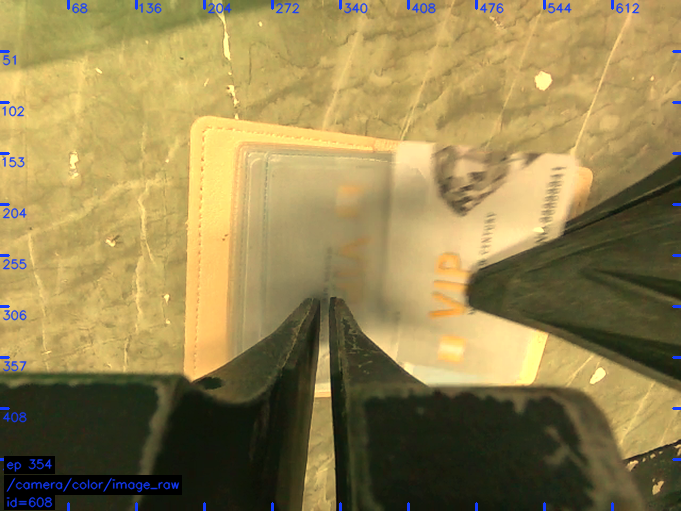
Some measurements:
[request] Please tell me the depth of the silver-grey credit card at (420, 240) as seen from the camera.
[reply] About 15.2 centimeters from the camera.
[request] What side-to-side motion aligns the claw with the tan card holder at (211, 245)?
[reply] Should be 4.5 centimeters left.
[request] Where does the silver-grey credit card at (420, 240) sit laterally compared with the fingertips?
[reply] Approximately 2.8 centimeters right.
